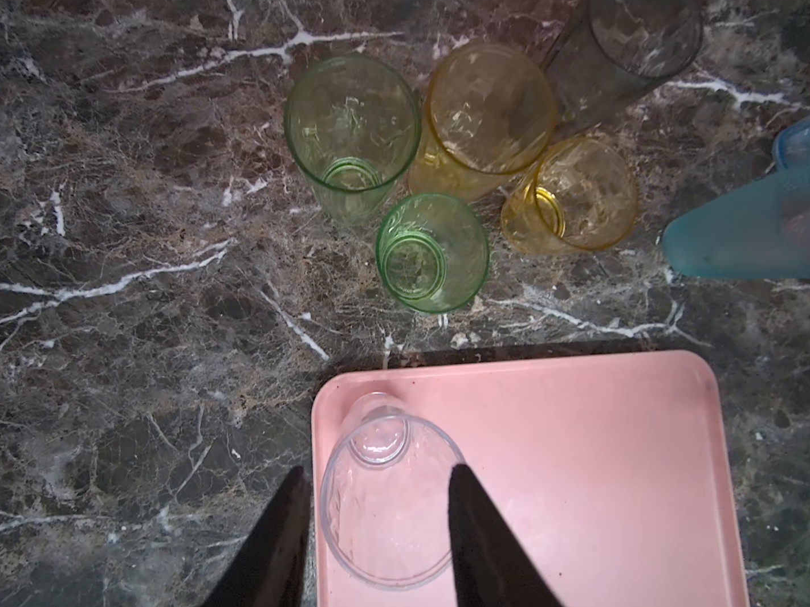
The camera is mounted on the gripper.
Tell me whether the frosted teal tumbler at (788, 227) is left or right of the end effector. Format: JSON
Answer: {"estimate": "right"}
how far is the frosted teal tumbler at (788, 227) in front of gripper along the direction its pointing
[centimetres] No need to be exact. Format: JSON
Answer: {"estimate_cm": 19}
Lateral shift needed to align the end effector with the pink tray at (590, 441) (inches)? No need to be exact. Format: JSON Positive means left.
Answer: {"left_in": -8}
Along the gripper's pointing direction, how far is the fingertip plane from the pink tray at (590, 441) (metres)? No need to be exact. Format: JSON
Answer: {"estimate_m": 0.19}
